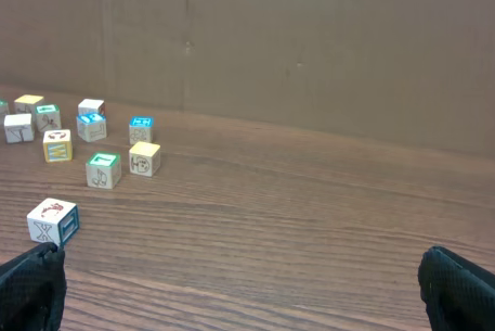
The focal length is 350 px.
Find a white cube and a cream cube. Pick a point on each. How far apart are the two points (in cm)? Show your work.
White cube: pixel (18, 121), depth ≈ 47.1 cm
Cream cube: pixel (90, 121), depth ≈ 49.7 cm
Gap across the image ≈ 8.6 cm
Depth gap = 49.7 − 47.1 = 2.6 cm
Distance = √(gap across the image² + depth gap²) = √(8.6² + 2.6²) = 9.0 cm
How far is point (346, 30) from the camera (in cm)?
56.6
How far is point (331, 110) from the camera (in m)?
0.62
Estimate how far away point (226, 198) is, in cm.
42.5
